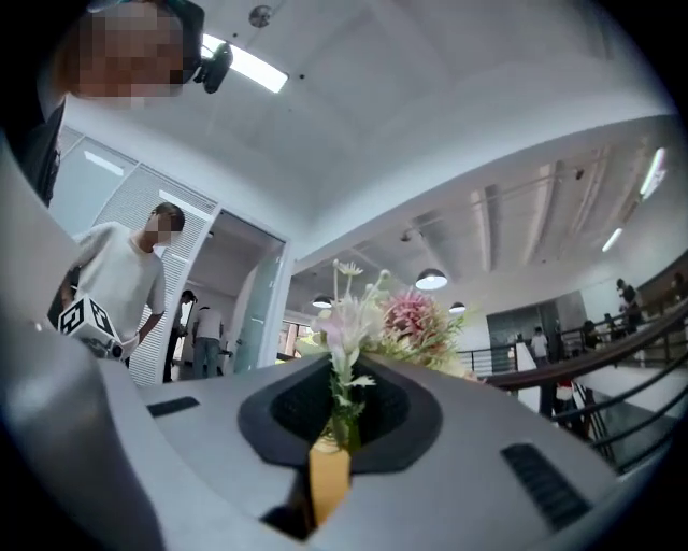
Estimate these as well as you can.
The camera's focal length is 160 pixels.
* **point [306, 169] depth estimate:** 2.10 metres.
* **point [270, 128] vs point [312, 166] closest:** Point [270, 128].
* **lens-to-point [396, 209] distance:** 1.08 metres.
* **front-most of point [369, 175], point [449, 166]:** Point [449, 166].
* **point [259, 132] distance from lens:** 1.56 metres.
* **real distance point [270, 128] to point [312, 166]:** 0.76 metres.
